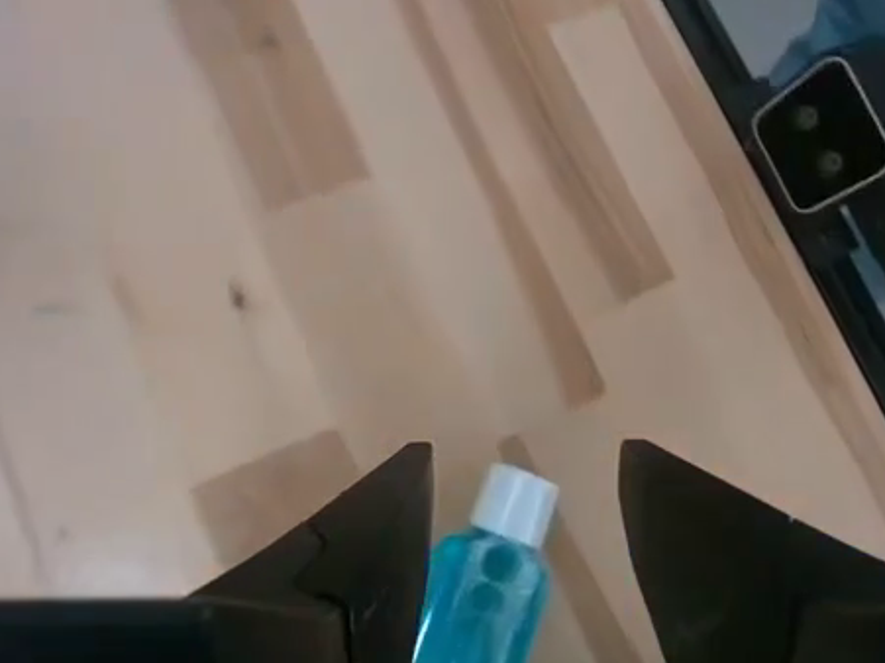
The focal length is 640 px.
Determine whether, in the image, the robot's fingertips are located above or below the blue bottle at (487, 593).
above
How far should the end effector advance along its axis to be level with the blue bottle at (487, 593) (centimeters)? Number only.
4.5
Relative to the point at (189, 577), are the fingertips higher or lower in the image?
higher
